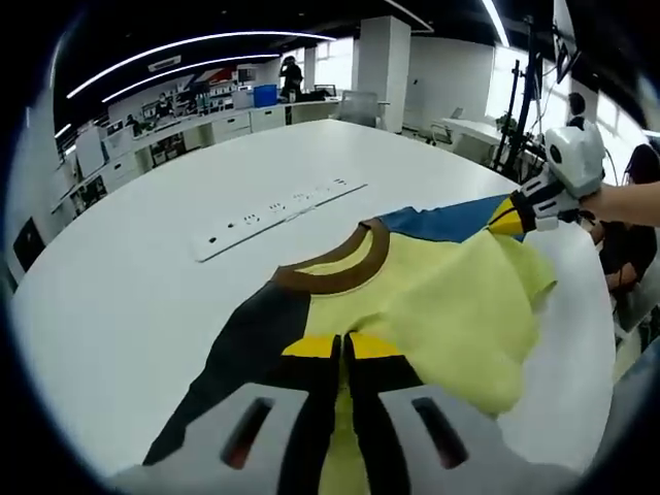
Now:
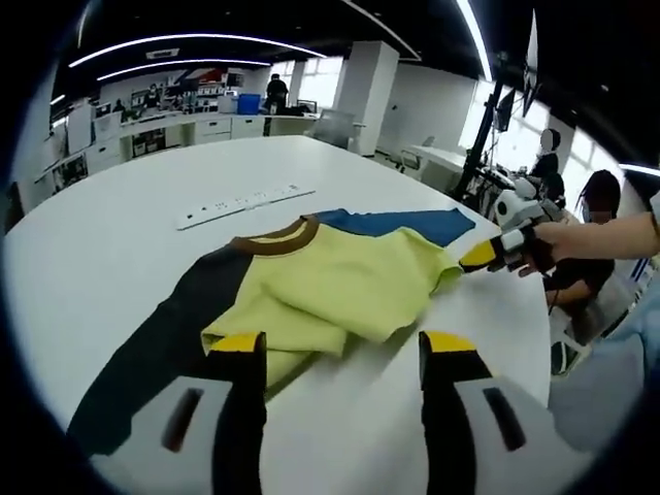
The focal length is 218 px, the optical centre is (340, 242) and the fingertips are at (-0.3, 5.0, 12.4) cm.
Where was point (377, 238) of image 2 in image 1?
[463, 244]
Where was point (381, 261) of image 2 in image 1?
[475, 280]
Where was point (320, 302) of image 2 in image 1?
[415, 357]
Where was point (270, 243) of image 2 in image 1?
[332, 274]
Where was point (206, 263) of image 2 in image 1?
[249, 316]
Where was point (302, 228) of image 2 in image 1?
[368, 242]
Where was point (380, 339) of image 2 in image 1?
[503, 410]
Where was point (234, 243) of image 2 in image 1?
[279, 278]
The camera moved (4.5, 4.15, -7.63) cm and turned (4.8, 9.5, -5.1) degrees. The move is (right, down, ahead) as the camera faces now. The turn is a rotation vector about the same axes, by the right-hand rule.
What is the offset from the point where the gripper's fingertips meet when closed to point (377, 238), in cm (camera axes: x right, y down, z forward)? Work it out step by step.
Match in image 1: (463, 244)
Lens distortion: too large to triangulate
Depth ≈ 33.4 cm
Right of the camera ≈ 5.8 cm
Down from the camera ≈ -0.5 cm
Offset = (right, down, depth) - fingertips = (5.8, -0.5, 33.4) - (-0.3, 5.0, 12.4) = (6.1, -5.5, 21.0) cm
Between the fingers? no
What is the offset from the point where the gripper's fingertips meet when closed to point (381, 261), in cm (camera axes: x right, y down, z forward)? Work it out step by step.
Match in image 1: (475, 280)
Lens distortion: too large to triangulate
Depth ≈ 28.4 cm
Right of the camera = (x - centre x) * depth / focal length = (381 - 340) * 28.4 / 218 = 5.3 cm
Down from the camera = (y - centre y) * depth / focal length = (261 - 242) * 28.4 / 218 = 2.5 cm
Offset = (right, down, depth) - fingertips = (5.3, 2.5, 28.4) - (-0.3, 5.0, 12.4) = (5.6, -2.5, 16.0) cm
Between the fingers? no
